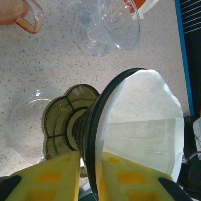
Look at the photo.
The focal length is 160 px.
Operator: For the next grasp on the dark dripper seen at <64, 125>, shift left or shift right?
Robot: left
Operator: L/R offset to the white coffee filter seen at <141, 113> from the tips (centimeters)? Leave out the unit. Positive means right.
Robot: 4.7
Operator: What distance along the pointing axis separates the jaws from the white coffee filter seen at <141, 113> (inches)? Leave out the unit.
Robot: 2.3
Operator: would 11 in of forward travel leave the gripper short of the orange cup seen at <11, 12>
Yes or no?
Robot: no
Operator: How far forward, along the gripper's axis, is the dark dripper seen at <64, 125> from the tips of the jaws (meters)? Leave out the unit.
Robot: 0.063
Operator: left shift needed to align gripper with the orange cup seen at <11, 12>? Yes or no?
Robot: yes
